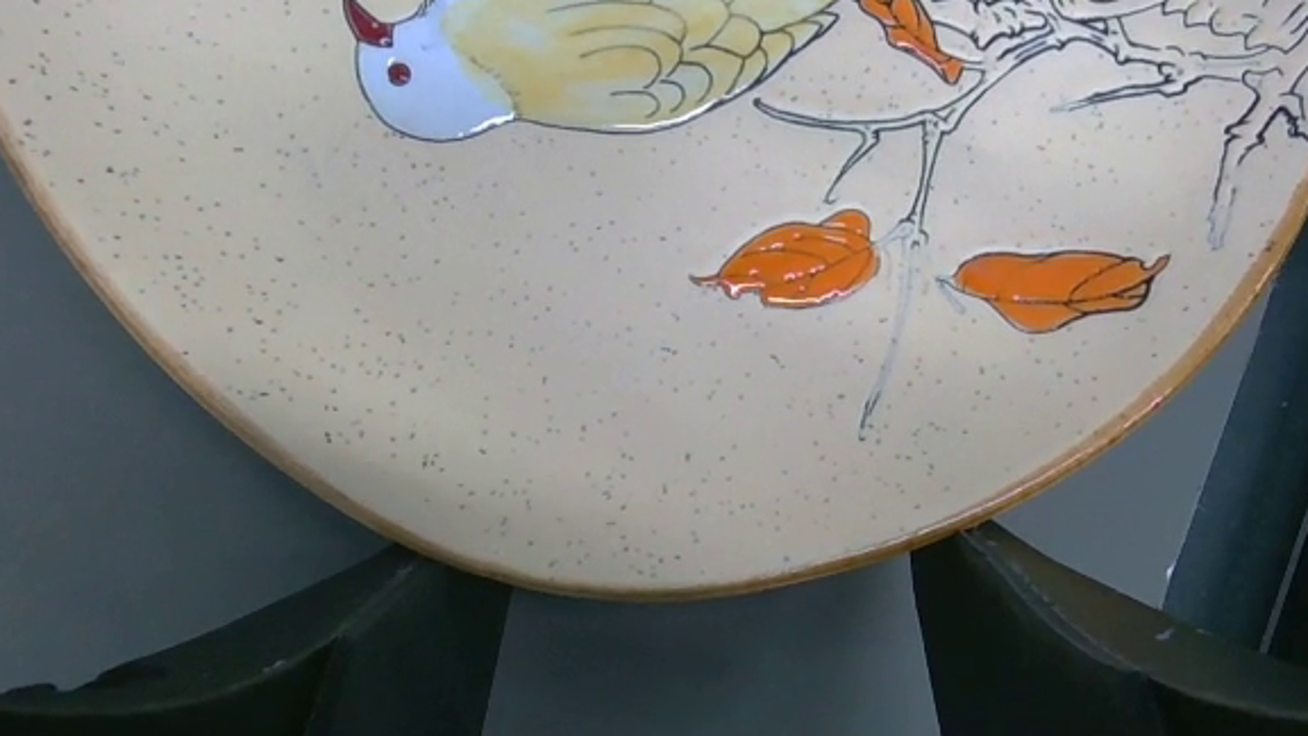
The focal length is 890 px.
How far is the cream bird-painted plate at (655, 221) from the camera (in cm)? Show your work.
Real size ≈ 17.0 cm
Edge pixels: (48, 222), (1300, 222)
Size in the image = 1300 - 48 = 1252 px
Depth = focal length · real size / size in the image = 890 · 17.0 / 1252 = 12.1 cm
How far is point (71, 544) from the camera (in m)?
0.142
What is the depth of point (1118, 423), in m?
0.122
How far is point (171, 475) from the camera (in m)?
0.144
